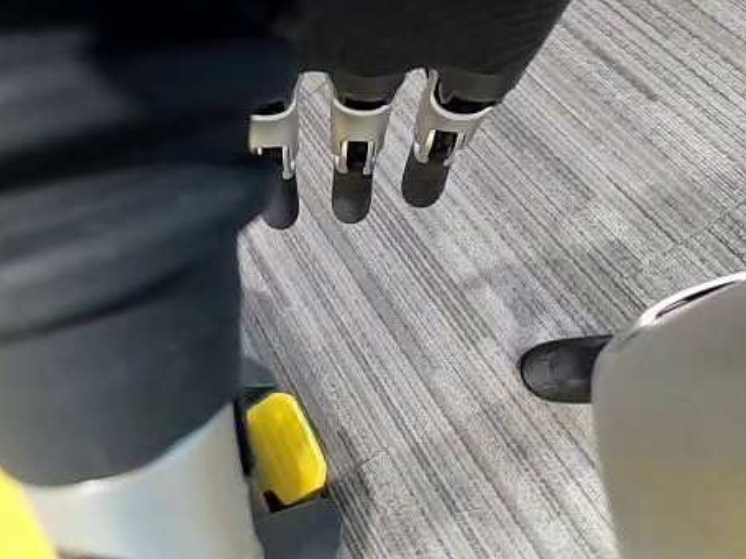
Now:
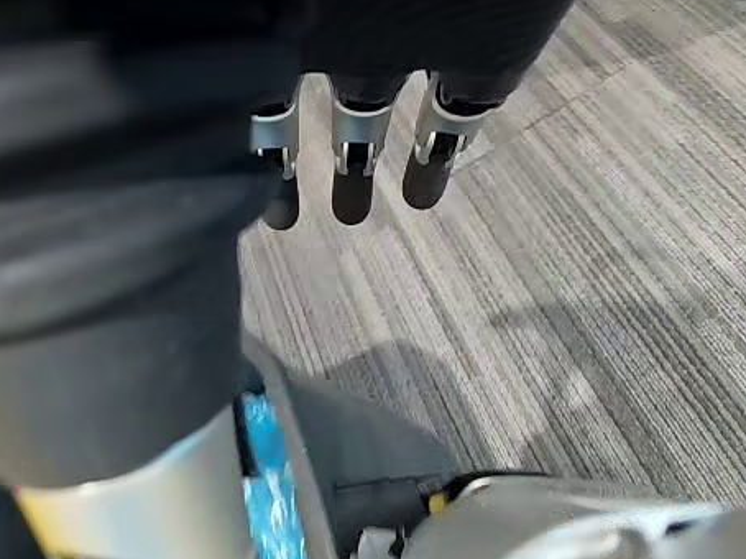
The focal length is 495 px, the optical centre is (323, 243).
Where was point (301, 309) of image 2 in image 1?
hidden
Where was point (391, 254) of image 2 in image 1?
hidden
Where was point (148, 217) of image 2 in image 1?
on the gripper
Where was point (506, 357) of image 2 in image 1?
[304, 290]
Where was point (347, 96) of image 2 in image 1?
on the gripper
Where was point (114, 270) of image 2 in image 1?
on the gripper
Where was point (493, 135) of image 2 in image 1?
hidden
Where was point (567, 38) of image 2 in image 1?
hidden
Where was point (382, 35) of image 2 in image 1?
on the gripper
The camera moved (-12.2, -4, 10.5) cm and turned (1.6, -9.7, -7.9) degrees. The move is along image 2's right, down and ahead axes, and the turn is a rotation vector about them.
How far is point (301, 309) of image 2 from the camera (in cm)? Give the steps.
Same point in image 1: hidden, so can't triangulate
Estimated depth ≈ 68.6 cm
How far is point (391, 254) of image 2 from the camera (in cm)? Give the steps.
Same point in image 1: hidden, so can't triangulate
Estimated depth ≈ 64.2 cm
